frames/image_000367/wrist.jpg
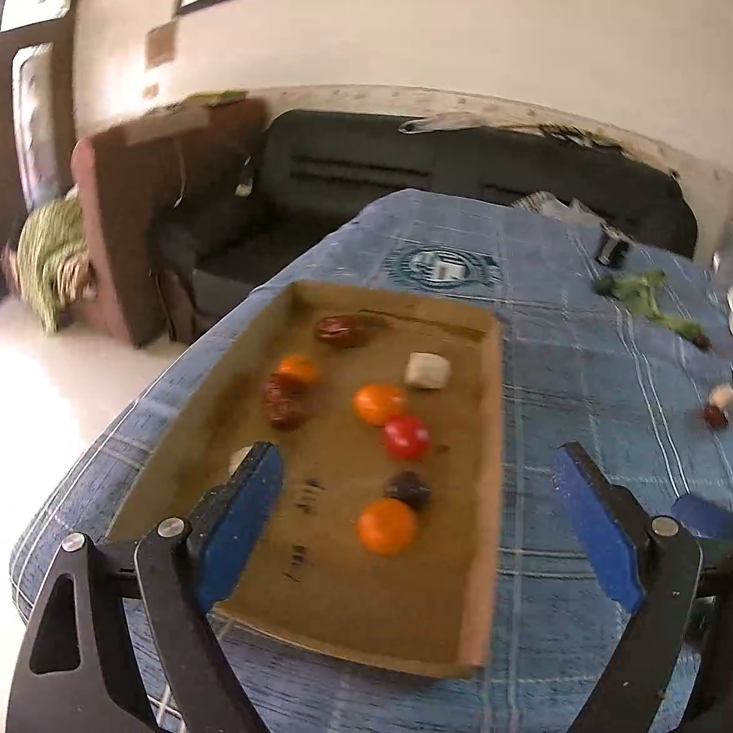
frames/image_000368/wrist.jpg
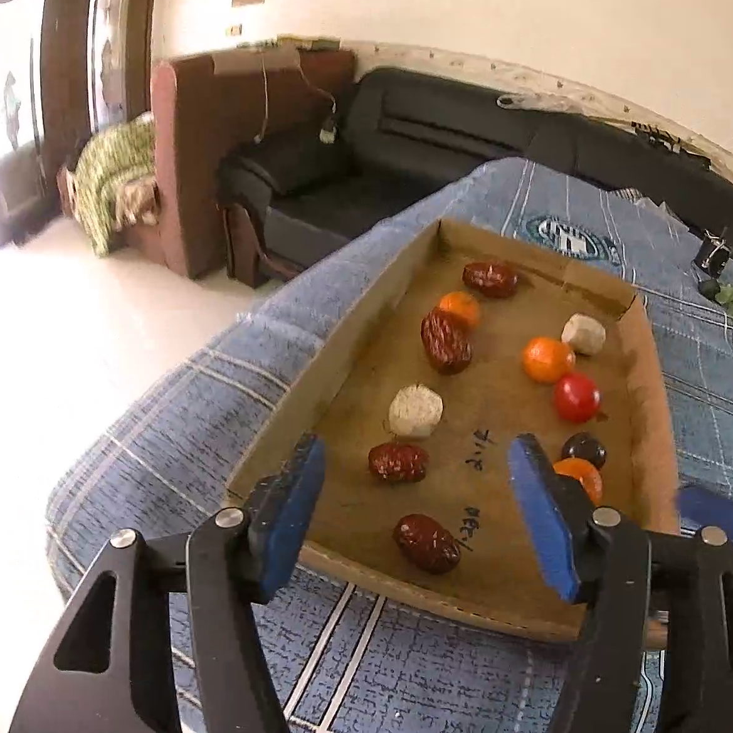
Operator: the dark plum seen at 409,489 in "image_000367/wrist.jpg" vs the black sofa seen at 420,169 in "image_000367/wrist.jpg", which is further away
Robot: Farther: the black sofa
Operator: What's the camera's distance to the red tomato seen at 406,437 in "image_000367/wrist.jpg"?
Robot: It's roughly 246 millimetres from the lens.
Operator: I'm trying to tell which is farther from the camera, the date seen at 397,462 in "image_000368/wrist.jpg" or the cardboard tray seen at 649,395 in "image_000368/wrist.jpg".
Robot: The cardboard tray is further away.
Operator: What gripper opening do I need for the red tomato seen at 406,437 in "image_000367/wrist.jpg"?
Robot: The red tomato seen at 406,437 in "image_000367/wrist.jpg": about 29 millimetres.
